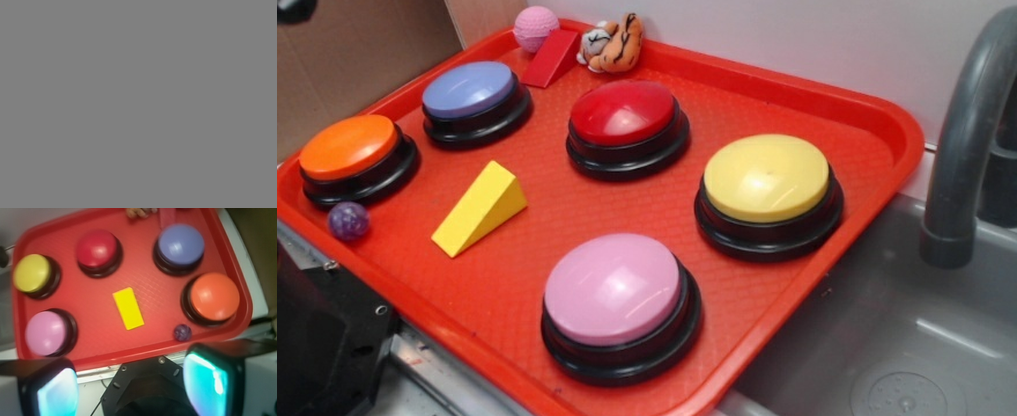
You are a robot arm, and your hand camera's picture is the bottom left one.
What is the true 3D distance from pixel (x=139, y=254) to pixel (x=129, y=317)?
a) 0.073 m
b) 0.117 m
b
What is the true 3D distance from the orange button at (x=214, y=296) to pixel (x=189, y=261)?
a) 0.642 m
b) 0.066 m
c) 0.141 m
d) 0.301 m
b
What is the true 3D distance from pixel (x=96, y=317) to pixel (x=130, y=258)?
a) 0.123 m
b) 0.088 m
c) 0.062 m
a
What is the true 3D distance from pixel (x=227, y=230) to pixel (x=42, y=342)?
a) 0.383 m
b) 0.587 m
a
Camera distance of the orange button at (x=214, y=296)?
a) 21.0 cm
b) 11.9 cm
a
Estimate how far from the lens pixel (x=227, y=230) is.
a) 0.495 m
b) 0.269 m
b
